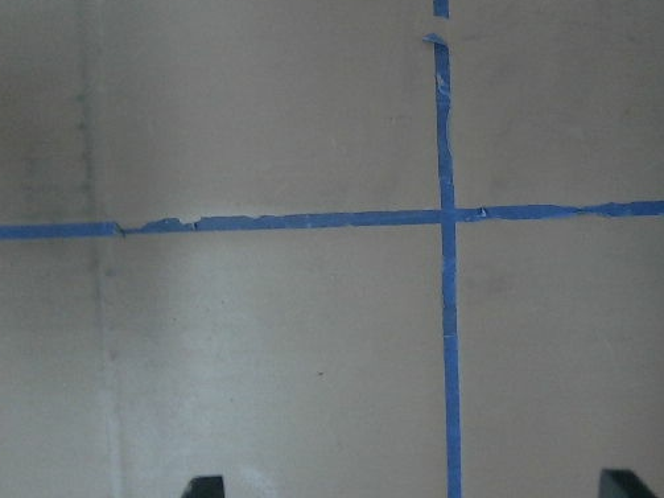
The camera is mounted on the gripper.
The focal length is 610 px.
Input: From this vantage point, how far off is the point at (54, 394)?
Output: About 18.1 inches.
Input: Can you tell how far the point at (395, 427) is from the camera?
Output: About 17.2 inches.
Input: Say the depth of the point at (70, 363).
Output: About 18.0 inches.
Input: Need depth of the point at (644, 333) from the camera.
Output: About 16.3 inches.
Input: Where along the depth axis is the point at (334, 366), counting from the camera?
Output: About 17.2 inches.
